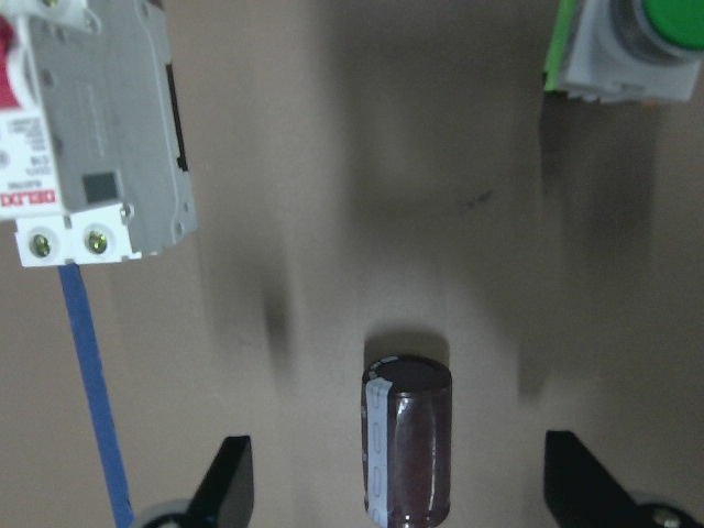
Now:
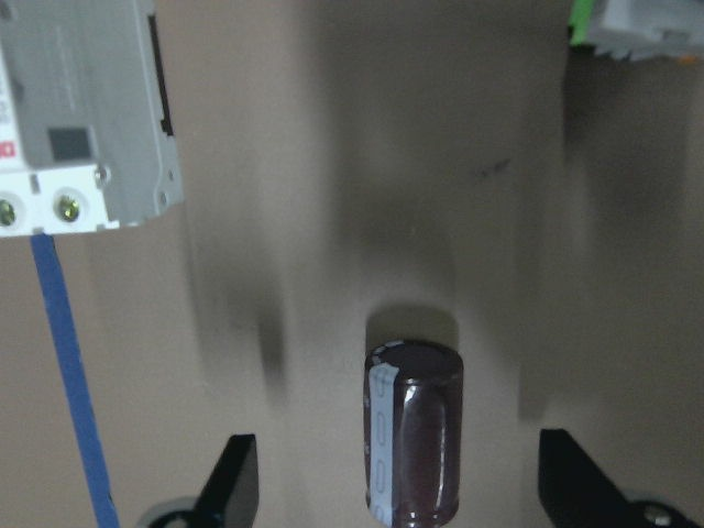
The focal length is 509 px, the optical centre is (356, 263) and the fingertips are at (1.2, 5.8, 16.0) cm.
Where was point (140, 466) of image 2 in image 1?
[156, 472]
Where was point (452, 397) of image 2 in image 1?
[442, 409]
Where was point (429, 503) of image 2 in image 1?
[421, 506]
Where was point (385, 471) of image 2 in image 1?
[381, 477]
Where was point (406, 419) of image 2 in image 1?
[399, 429]
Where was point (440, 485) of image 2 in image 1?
[432, 490]
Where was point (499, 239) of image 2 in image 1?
[485, 262]
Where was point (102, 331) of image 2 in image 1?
[123, 347]
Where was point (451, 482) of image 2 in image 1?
[442, 486]
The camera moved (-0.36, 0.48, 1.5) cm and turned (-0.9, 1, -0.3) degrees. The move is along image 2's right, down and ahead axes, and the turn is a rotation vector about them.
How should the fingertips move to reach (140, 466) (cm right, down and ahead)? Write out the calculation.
Match in image 1: (156, 472)
Lens distortion: small
Corrected for the turn = (156, 472) rotated by (0.9, -1, 0.3) degrees = (146, 463)
Shift in x = 146 - 140 = 6 px, too small to triangulate
Depth ≈ 19.3 cm
Right of the camera = (x - centre x) × depth / focal length = (140 - 356) × 19.3 / 509 = -8.2 cm
Down from the camera = (y - centre y) × depth / focal length = (466 - 263) × 19.3 / 509 = 7.7 cm
Offset = (right, down, depth) - fingertips = (-8.2, 7.7, 19.3) - (1.2, 5.8, 16.0) = (-9.4, 1.9, 3.3) cm
Between the fingers? no
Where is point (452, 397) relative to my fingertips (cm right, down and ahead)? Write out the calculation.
Match in image 1: (442, 409)
Lens distortion: small
Corrected for the turn = (442, 409) rotated by (0.9, -1, 0.3) degrees = (432, 400)
Shift in x = 432 - 452 = -20 px
Pixels from centre = 432 - 356 = 76 px
Depth = (focal length × move right - pixels from centre × move ahead) / shift = (509 × (-0.36) - 76 × 1.5) / (-20) = (-183.24 - 114) / (-20) = -297.24 / (-20) = 14.9 cm
Right of the camera = (x - centre x) × depth / focal length = (452 - 356) × 14.9 / 509 = 2.8 cm
Down from the camera = (y - centre y) × depth / focal length = (397 - 263) × 14.9 / 509 = 3.9 cm
Offset = (right, down, depth) - fingertips = (2.8, 3.9, 14.9) - (1.2, 5.8, 16.0) = (1.6, -1.9, -1.1) cm
Between the fingers? no
